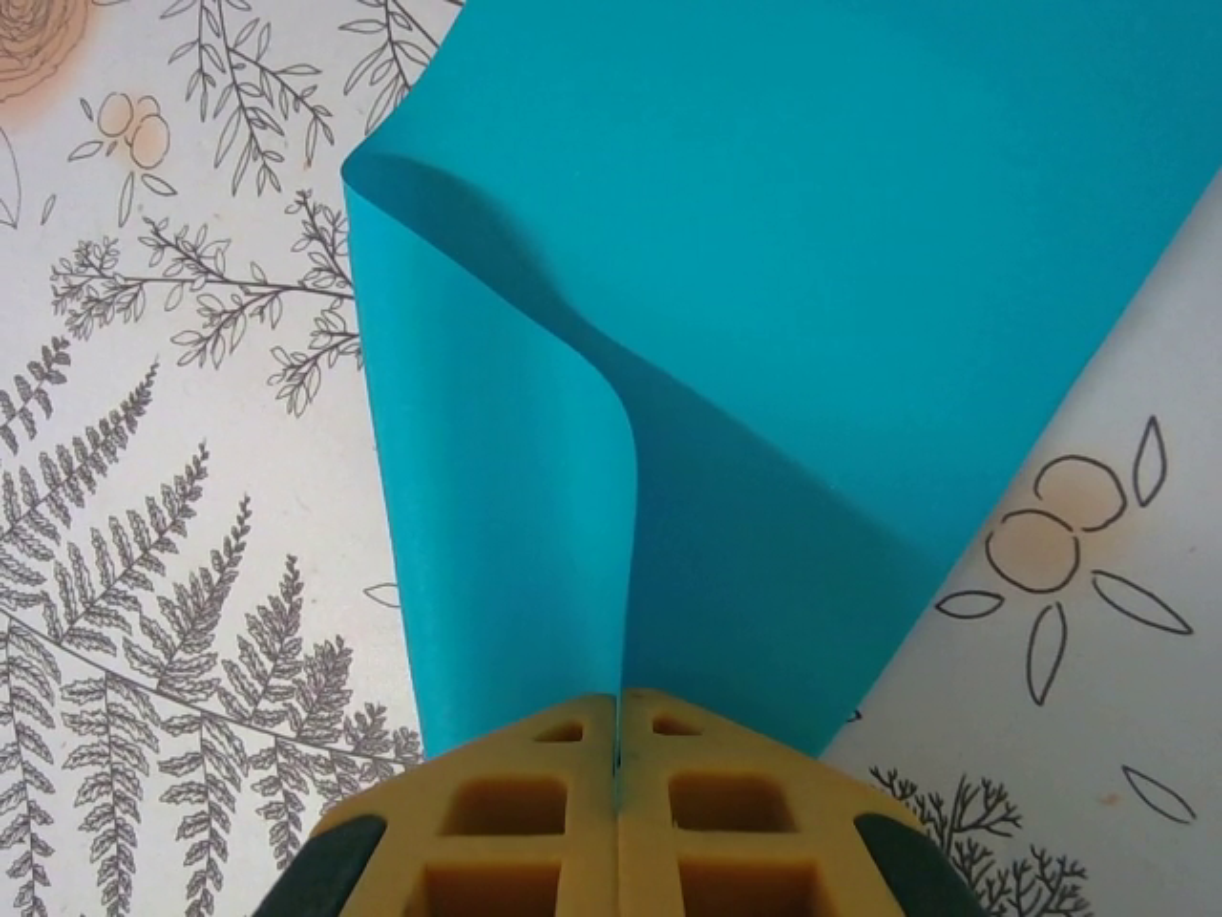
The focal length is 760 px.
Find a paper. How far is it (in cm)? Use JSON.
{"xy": [732, 316], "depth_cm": 9.0}
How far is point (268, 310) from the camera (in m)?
0.120
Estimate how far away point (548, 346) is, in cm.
9.8
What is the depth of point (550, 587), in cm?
9.6
